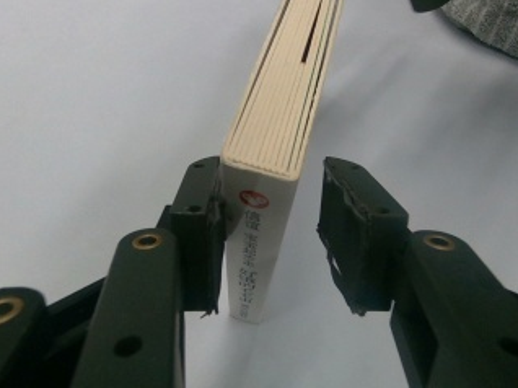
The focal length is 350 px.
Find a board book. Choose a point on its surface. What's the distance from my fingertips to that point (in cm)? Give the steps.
Where the fingertips would meet: pixel (282, 198), depth ~ 11.2 cm
Board book: pixel (289, 95), depth ~ 9.2 cm
Ahead = object depth - fingertip depth = 9.2 - 11.2 = -2.0 cm
Right of the fingertips ~ 0.0 cm
Down from the fingertips ~ -2.7 cm
Straight-line distance = sqrt(ahead**2 + right**2 + down**2) = sqrt((-2.0)**2 + 0.0**2 + (-2.7)**2) = 3.4 cm
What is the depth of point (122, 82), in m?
0.261
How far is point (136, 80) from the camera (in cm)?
26.2
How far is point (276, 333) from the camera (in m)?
0.174
